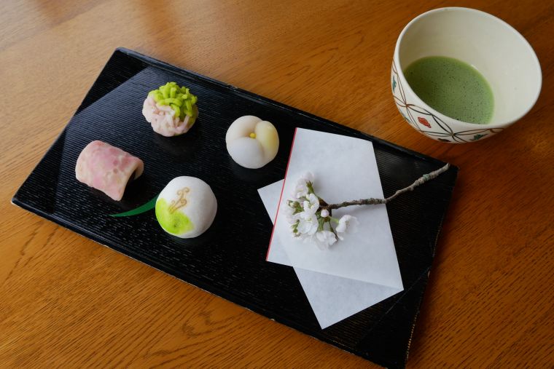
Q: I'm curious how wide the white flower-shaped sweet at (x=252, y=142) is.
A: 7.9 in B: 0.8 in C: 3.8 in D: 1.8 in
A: D
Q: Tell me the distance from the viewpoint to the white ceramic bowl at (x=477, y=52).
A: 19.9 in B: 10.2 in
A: A
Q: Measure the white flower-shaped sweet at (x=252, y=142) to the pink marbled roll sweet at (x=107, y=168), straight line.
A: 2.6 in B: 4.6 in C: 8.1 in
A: B
